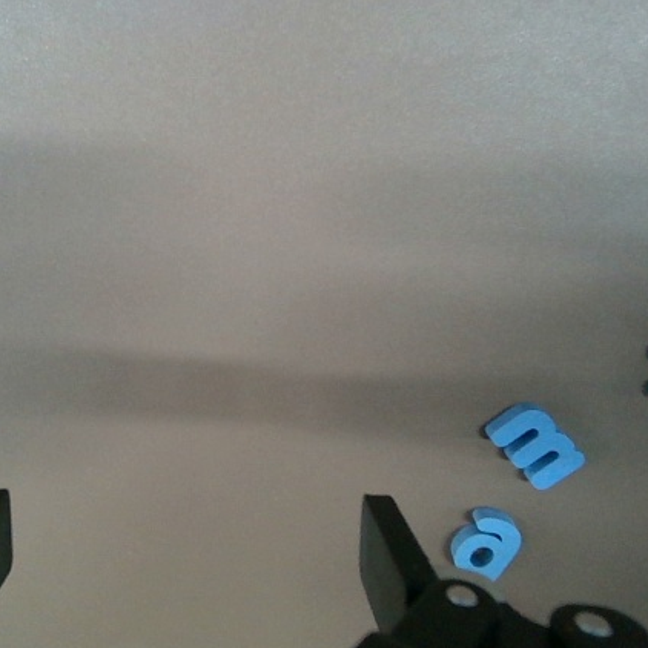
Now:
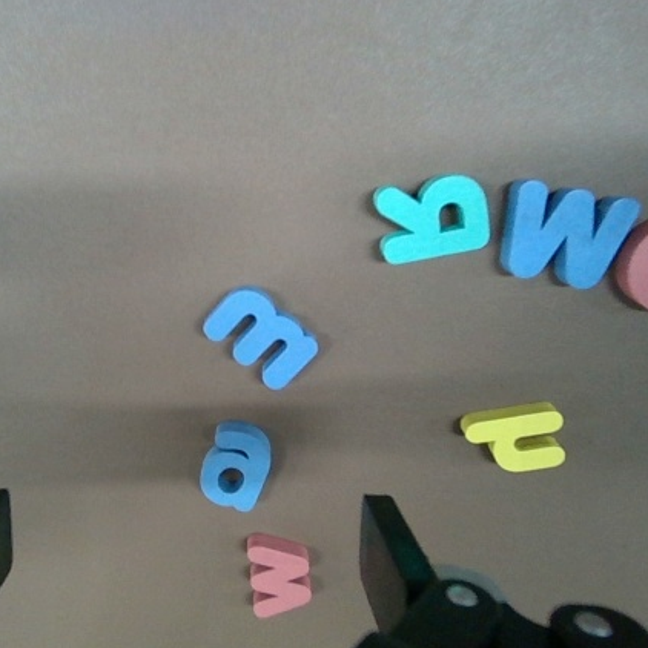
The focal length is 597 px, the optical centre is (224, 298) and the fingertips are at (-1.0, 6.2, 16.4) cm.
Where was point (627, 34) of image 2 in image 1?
out of view
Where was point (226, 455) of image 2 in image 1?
[483, 536]
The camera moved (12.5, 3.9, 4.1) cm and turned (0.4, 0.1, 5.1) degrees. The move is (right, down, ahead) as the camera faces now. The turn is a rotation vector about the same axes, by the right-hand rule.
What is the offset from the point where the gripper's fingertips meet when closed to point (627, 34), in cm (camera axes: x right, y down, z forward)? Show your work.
Match in image 1: out of view, so can't triangulate
Depth by eye: about 17.8 cm
Right of the camera: about 12.2 cm
Down from the camera: about -8.0 cm
Offset = (right, down, depth) - fingertips = (12.2, -8.0, 17.8) - (-1.0, 6.2, 16.4) = (13.2, -14.2, 1.4) cm
If I closed now, would that point be between the fingertips? no
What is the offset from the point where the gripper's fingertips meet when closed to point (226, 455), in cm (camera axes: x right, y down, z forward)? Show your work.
Match in image 1: (483, 536)
Lens distortion: small
Corrected for the turn = (483, 536) rotated by (-0.4, -0.1, -5.1) degrees = (503, 517)
Disparity in x = 503 - 226 = 277 px
Pixels from centre = 503 - 224 = 279 px
Depth = (focal length * move right - pixels from centre * move ahead) / disparity = (597 * 12.5 - 279 * 4.1) / 277 = (7462.5 - 1143.9) / 277 = 6318.6 / 277 = 22.8 cm
Right of the camera = (x - centre x) * depth / focal length = (226 - 224) * 22.8 / 597 = 0.1 cm
Down from the camera = (y - centre y) * depth / focal length = (455 - 298) * 22.8 / 597 = 6.0 cm
Offset = (right, down, depth) - fingertips = (0.1, 6.0, 22.8) - (-1.0, 6.2, 16.4) = (1.1, -0.2, 6.4) cm
If I closed now, would that point be between the fingertips? no
